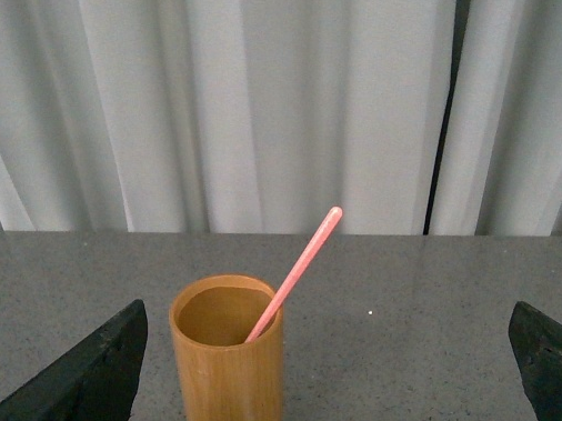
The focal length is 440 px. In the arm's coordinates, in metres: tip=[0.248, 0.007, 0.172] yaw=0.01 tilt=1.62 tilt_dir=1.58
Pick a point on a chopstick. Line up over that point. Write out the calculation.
Chopstick: at (295, 273)
Spot straight below the gripper: below the image
Offset right in the image ~ -0.003 m
Offset up in the image ~ 0.168 m
Image right, in the arm's axes = (cos(yaw), sin(yaw)) = (cos(0.01), sin(0.01)) = (1.000, 0.010)
Image up, in the arm's axes = (-sin(yaw), cos(yaw)) = (-0.010, 1.000)
Move = offset right * image right + offset up * image up = -0.003 * (1.000, 0.010) + 0.168 * (-0.010, 1.000) = (-0.005, 0.168) m
New position = tip + move = (0.248, 0.007) + (-0.005, 0.168) = (0.243, 0.175) m
Distance to move = sqrt((-0.005)**2 + 0.168**2) = 0.168 m
Lined up already (within 0.02 m)? 0.168 >= 0.02, so no
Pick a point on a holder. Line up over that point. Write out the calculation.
Holder: at (227, 376)
Spot straight below the gripper: below the image
Offset right in the image ~ -0.051 m
Offset up in the image ~ 0.135 m
Image right, in the arm's axes = (cos(yaw), sin(yaw)) = (cos(0.01), sin(0.01)) = (1.000, 0.010)
Image up, in the arm's axes = (-sin(yaw), cos(yaw)) = (-0.010, 1.000)
Move = offset right * image right + offset up * image up = -0.051 * (1.000, 0.010) + 0.135 * (-0.010, 1.000) = (-0.052, 0.134) m
New position = tip + move = (0.248, 0.007) + (-0.052, 0.134) = (0.196, 0.141) m
Distance to move = sqrt((-0.052)**2 + 0.134**2) = 0.144 m
Lined up already (within 0.02 m)? 0.144 >= 0.02, so no
